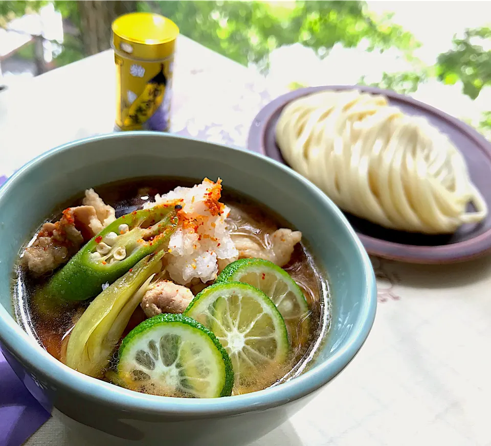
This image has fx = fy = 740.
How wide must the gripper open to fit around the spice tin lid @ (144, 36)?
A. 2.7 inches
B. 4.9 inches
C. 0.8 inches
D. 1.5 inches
D
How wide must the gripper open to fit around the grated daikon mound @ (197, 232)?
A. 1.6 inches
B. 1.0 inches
A
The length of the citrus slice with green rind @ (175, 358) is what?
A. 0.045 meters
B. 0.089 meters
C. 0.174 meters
A
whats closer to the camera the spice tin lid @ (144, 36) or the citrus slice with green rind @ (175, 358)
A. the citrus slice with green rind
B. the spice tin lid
A
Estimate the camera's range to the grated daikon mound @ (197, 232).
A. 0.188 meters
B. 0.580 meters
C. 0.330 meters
C
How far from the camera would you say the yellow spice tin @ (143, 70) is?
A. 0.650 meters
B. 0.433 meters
B
